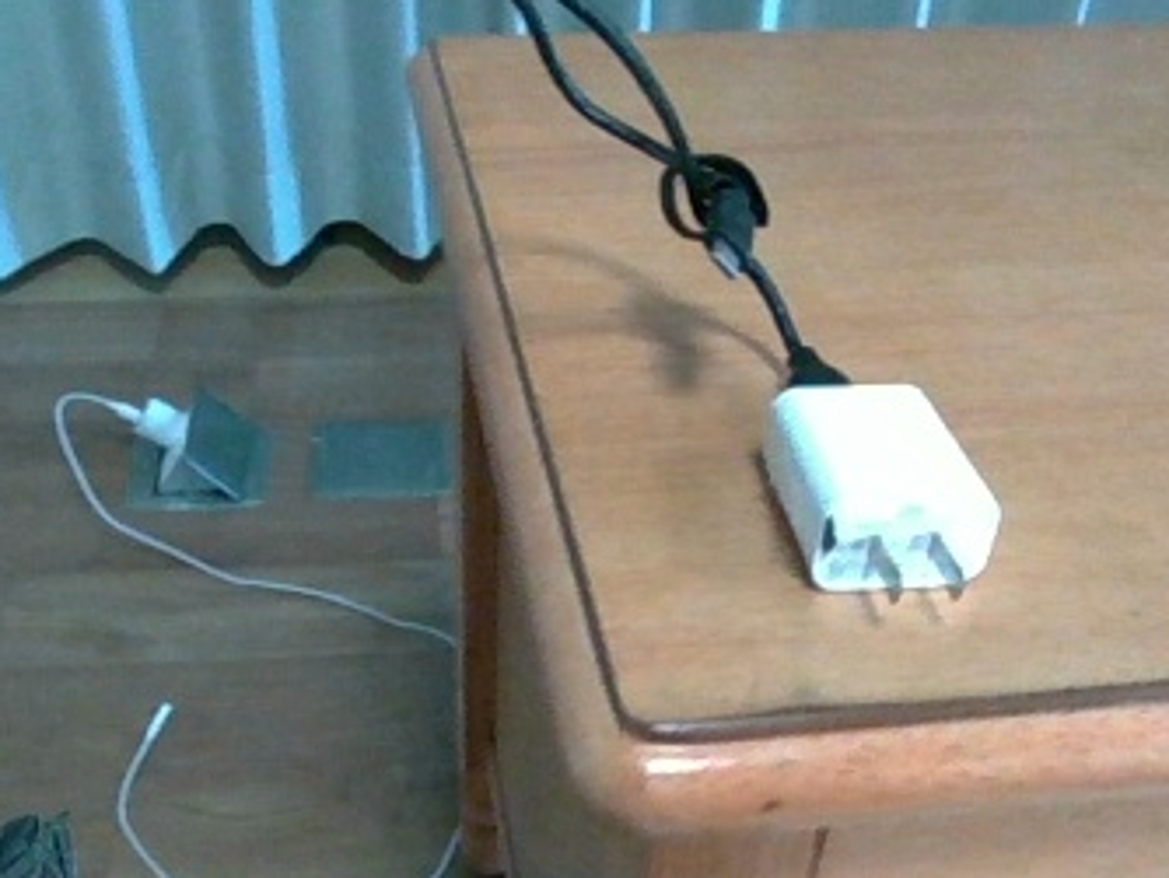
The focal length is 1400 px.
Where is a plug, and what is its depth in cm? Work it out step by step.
Position in the image: (890, 508)
Edges: (775, 491), (988, 491)
Apparent size = 988 − 775 = 213 px
Physical size ≈ 4.6 cm
Depth = focal length × physical size ÷ apparent size = 1400 × 4.6 ÷ 213 = 30.2 cm
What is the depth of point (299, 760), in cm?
97.1
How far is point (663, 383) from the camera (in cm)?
37.1
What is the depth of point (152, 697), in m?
1.02
